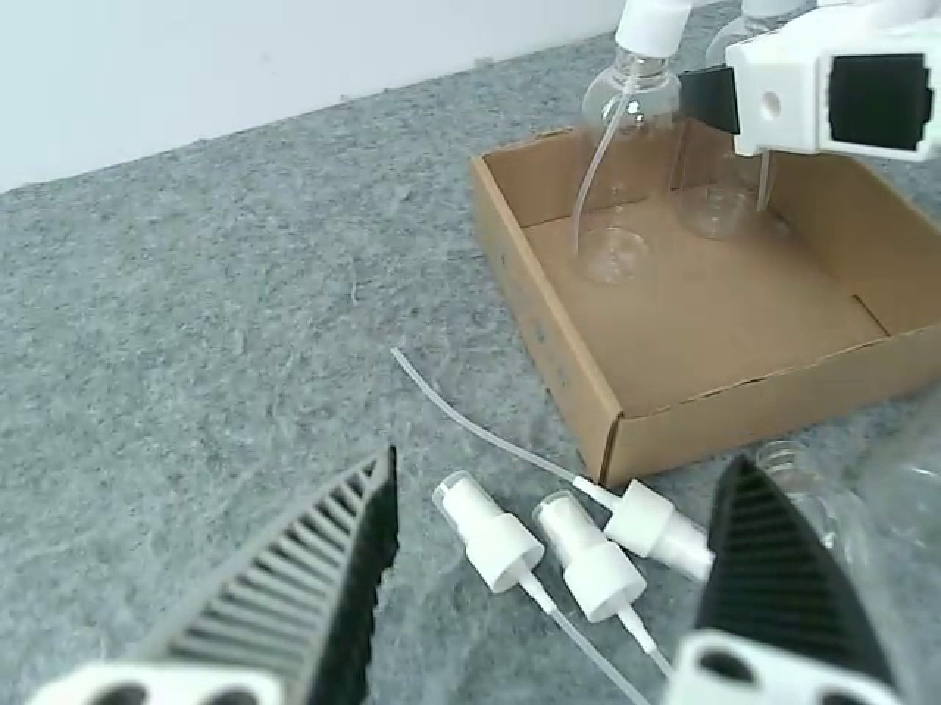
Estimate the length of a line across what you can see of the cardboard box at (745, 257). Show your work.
Real size ≈ 18.5 cm
Edge pixels: (520, 328), (912, 206)
Size in pixels = √((912 − 520)² + (328 − 206)²) = 411 px
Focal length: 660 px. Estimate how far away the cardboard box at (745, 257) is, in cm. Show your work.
Depth = focal length × real size ÷ size in pixels = 660 × 18.5 ÷ 411 = 29.7 cm
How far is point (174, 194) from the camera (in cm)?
42.7
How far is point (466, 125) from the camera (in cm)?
45.5
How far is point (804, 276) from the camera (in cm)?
34.9
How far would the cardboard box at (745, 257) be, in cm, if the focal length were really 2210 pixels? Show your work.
Depth = focal length × real size ÷ size in pixels = 2210 × 18.5 ÷ 411 = 99.5 cm
